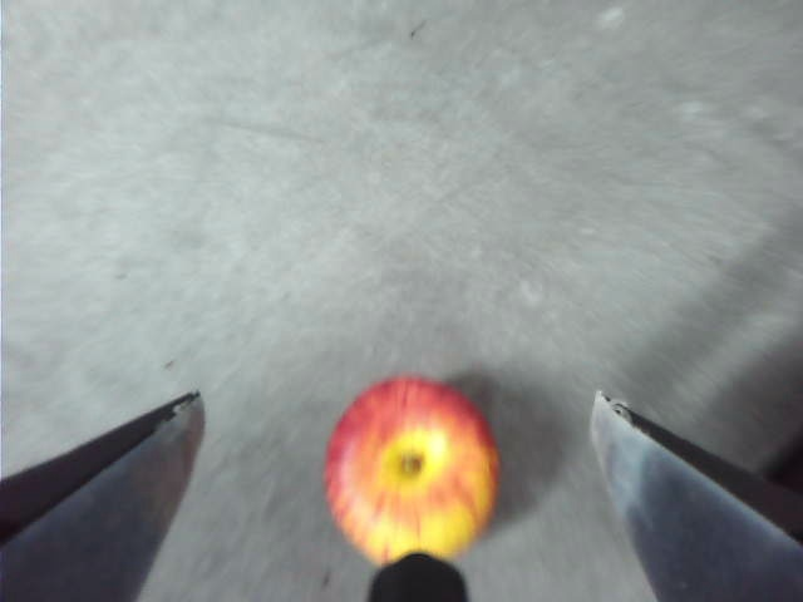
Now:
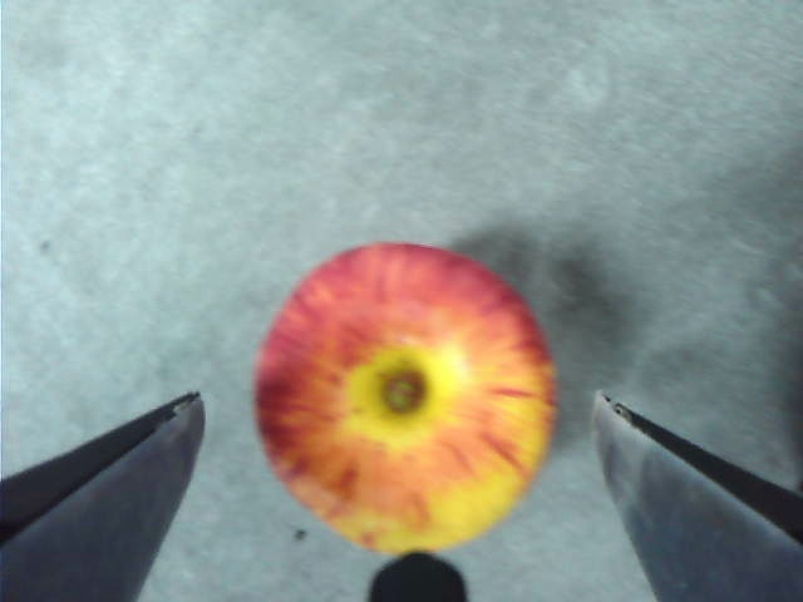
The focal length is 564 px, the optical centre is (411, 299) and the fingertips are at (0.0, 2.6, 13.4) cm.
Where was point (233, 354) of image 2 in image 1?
[294, 445]
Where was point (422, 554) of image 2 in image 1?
[421, 555]
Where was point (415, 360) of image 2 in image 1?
[419, 443]
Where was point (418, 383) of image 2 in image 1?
[419, 460]
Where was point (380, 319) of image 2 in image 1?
[402, 419]
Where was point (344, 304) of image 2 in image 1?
[384, 409]
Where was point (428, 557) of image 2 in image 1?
[426, 556]
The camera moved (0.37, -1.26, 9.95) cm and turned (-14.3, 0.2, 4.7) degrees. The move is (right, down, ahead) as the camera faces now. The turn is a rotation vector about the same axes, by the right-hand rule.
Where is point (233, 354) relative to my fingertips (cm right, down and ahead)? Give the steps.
In image 1: (294, 445)
Lens distortion: small
Without the rotation = (294, 445) rotated by (14.3, -0.2, -4.7) degrees = (302, 310)
Disparity in x = 302 - 233 = 69 px
Pixels from centre = 302 - 411 = -109 px
Depth = (focal length · move right - pixels from centre · move ahead) / disparity = (564 · 0.37 - (-109) · 9.95) / 69 = (208.68 - (-1084.55)) / 69 = 1293.23 / 69 = 18.7 cm
Right of the camera = (x - centre x) · depth / focal length = (233 - 411) · 18.7 / 564 = -5.9 cm
Down from the camera = (y - centre y) · depth / focal length = (354 - 299) · 18.7 / 564 = 1.8 cm
From the fingertips = (right, down, depth) - fingertips = (-5.9, 1.8, 18.7) - (0.0, 2.6, 13.4) = (-5.9, -0.8, 5.3) cm
If I closed now, would that point be between the fingertips? no
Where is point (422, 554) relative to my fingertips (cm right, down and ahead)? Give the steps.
In image 1: (421, 555)
Lens distortion: small
Without the rotation = (421, 555) rotated by (14.3, -0.2, -4.7) degrees = (432, 398)
Disparity in y = 398 - 554 = -156 px
Pixels from centre = 398 - 299 = 99 px
Depth = (focal length · move down - pixels from centre · move ahead) / disparity = (564 · (-1.26) - 99 · 9.95) / (-156) = (-710.64 - 985.05) / (-156) = -1695.69 / (-156) = 10.9 cm
Right of the camera = (x - centre x) · depth / focal length = (422 - 411) · 10.9 / 564 = 0.2 cm
Down from the camera = (y - centre y) · depth / focal length = (554 - 299) · 10.9 / 564 = 4.9 cm
From the fingertips = (right, down, depth) - fingertips = (0.2, 4.9, 10.9) - (0.0, 2.6, 13.4) = (0.2, 2.3, -2.5) cm
If I closed now, would that point be between the fingertips? maybe
